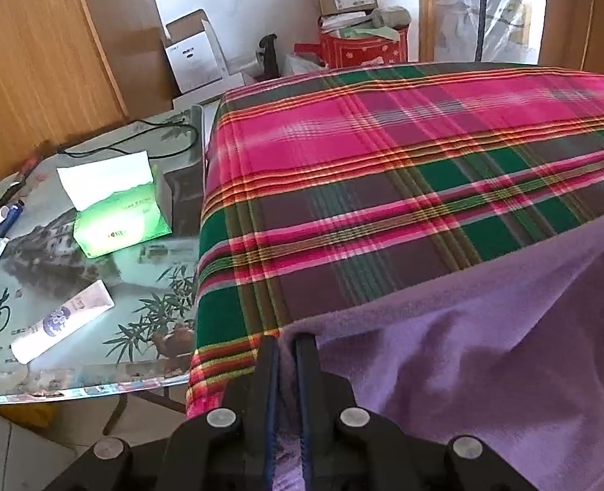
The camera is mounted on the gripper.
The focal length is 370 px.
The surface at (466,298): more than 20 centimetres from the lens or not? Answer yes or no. No.
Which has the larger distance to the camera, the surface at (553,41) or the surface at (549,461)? The surface at (553,41).
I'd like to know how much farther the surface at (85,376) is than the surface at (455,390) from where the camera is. Roughly 18.2 centimetres.
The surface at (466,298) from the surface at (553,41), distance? Roughly 200.8 centimetres.
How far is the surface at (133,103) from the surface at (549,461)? Roughly 101.6 centimetres.
